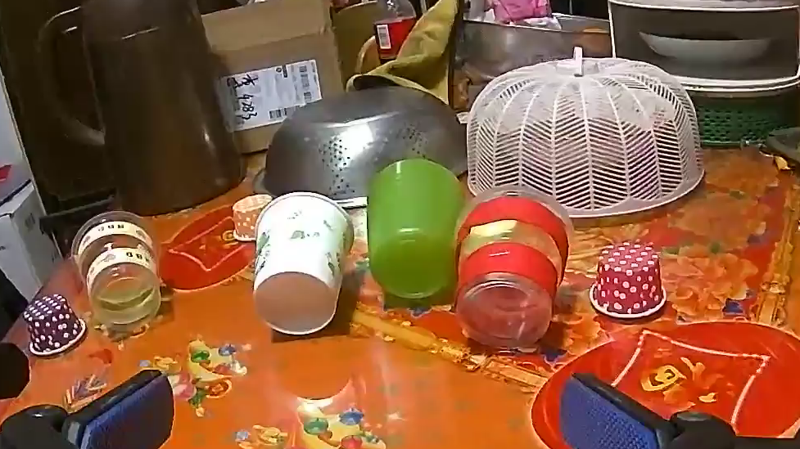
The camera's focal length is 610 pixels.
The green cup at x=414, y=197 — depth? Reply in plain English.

From the viewpoint of this photo, the green cup at x=414, y=197 is 38.5cm away.

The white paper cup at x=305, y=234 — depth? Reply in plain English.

From the viewpoint of this photo, the white paper cup at x=305, y=234 is 37.1cm away.

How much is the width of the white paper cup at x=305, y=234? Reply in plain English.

The true width of the white paper cup at x=305, y=234 is 5.2cm.

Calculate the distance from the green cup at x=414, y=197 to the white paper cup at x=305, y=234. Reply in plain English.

Going straight from the green cup at x=414, y=197 to the white paper cup at x=305, y=234 covers 7.3cm.

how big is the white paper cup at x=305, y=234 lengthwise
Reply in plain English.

Along its longest axis, the white paper cup at x=305, y=234 measures 9.2cm.

